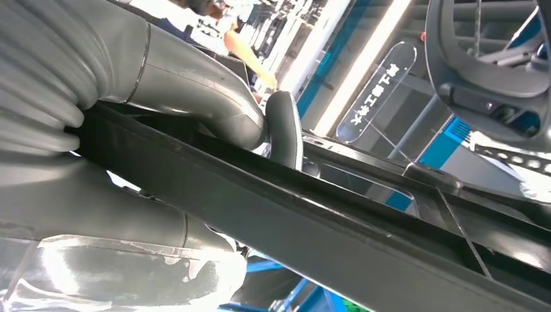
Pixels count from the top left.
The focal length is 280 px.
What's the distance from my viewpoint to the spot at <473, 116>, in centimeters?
29.1 centimeters
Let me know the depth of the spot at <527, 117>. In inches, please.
9.5 inches
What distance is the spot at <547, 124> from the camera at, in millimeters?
223 millimeters
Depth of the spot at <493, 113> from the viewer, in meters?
0.269 meters
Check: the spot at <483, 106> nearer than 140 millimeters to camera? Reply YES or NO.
NO
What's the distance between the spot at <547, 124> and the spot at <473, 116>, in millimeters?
71 millimeters
